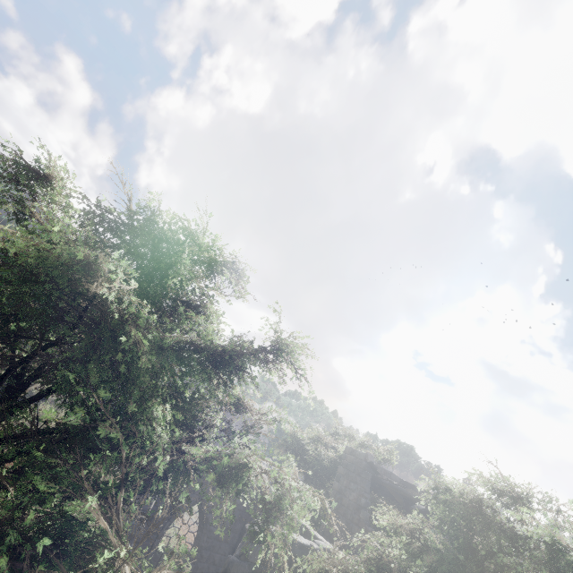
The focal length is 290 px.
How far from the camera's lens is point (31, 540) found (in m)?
1.78

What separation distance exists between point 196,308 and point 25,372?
2714mm

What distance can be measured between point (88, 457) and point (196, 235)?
3263 millimetres

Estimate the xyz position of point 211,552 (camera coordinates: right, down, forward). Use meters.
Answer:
(-3.22, 11.46, 12.33)

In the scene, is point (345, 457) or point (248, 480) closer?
point (248, 480)

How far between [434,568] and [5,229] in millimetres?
8113

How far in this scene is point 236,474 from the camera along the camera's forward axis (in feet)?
12.7

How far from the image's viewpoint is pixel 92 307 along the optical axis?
3209 millimetres

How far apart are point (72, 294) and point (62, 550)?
87.7 inches

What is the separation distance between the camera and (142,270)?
4160mm

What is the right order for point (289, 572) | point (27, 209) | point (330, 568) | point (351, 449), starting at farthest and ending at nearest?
point (351, 449)
point (330, 568)
point (27, 209)
point (289, 572)

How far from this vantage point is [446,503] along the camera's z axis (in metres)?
5.26

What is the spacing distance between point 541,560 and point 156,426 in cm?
653

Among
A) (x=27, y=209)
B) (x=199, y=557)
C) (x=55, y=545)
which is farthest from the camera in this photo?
(x=199, y=557)

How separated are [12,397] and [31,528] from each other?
3.64 meters

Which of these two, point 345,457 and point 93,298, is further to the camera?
point 345,457

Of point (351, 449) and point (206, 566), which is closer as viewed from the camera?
point (206, 566)

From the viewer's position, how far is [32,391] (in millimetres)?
21938

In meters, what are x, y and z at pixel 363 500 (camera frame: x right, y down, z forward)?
(4.03, 11.29, 15.08)

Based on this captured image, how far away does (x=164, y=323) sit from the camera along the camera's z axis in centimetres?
419

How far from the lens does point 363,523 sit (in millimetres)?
14453

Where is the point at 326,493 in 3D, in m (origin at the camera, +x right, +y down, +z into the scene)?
(2.89, 15.05, 20.80)

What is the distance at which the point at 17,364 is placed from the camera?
3.79 m
